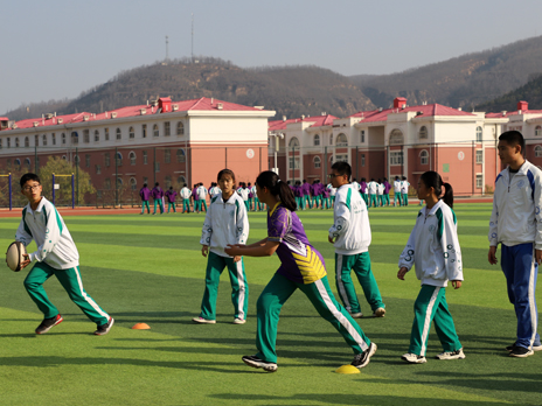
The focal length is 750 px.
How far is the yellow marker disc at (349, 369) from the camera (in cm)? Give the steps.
Opposite edges: (334, 370), (360, 370)
True size ≈ 21.4 cm
Size in pixels = 360 - 334 = 26 px
Distance from the camera = focal length × true size / size in pixels = 750 × 21.4 / 26 = 617.3 cm
